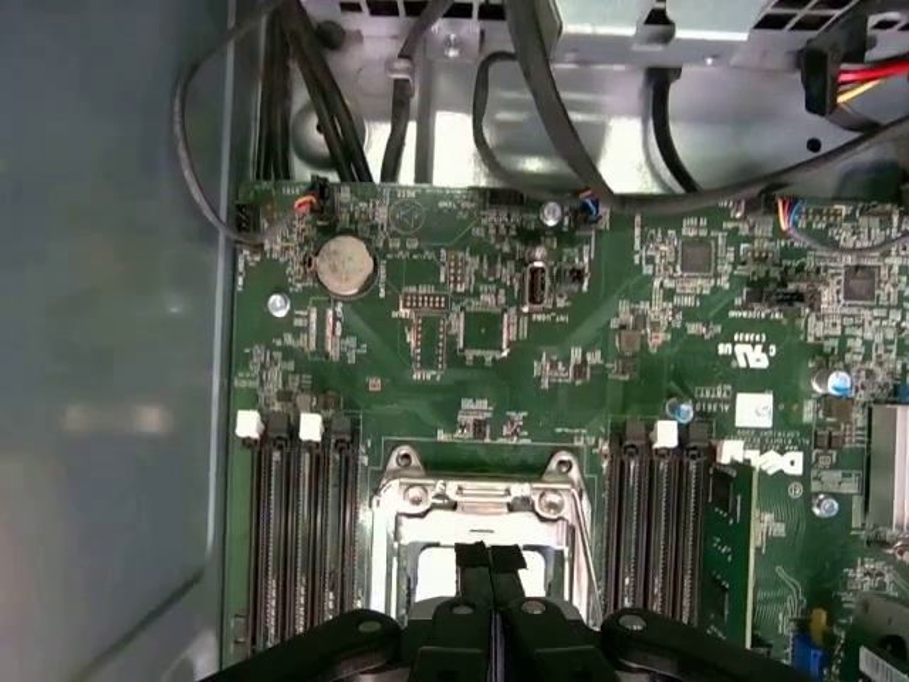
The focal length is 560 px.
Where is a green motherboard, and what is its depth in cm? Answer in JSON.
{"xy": [679, 380], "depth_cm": 19.7}
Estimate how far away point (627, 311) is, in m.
0.197
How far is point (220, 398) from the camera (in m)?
0.194
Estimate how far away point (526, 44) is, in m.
0.127
